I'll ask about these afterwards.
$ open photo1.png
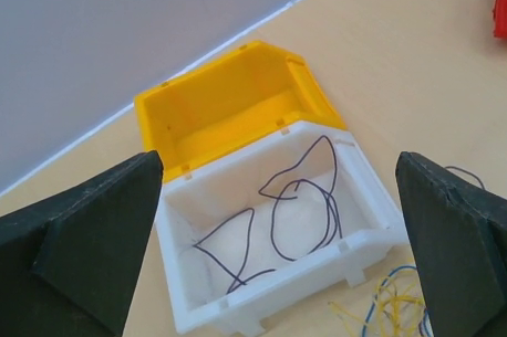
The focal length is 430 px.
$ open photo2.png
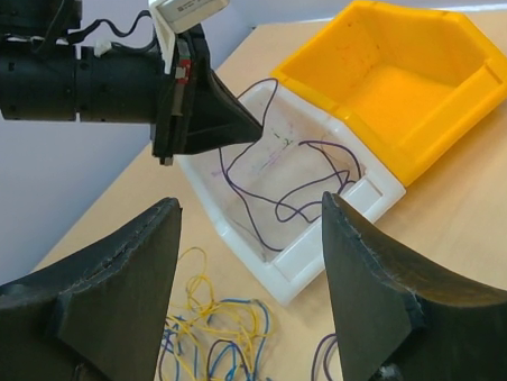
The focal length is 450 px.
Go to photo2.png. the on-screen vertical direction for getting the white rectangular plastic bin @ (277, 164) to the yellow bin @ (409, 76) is up
